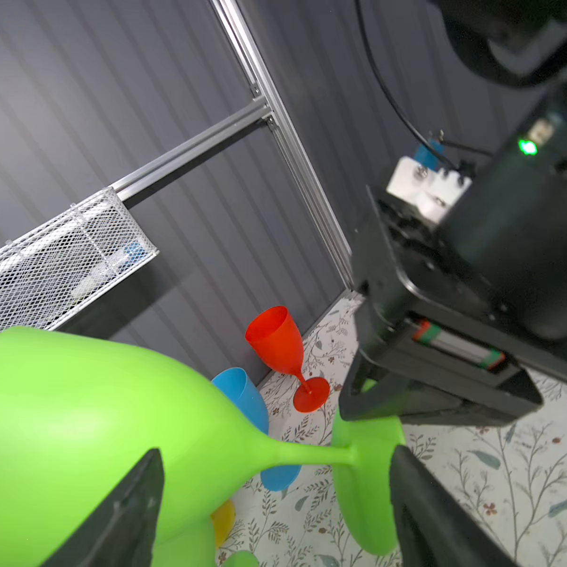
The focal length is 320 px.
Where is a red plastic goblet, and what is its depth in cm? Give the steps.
Position in the image: (282, 353)
Endpoints: (260, 313), (315, 409)
Size in pixels = sqrt((315 - 260)**2 + (409 - 313)**2) = 111 px
Physical size ~ 18.6 cm
Distance = focal length * physical size / size in pixels = 320 * 18.6 / 111 = 53.6 cm
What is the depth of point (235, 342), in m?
0.694
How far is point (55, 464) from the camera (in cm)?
10.0
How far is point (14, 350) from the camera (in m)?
0.115
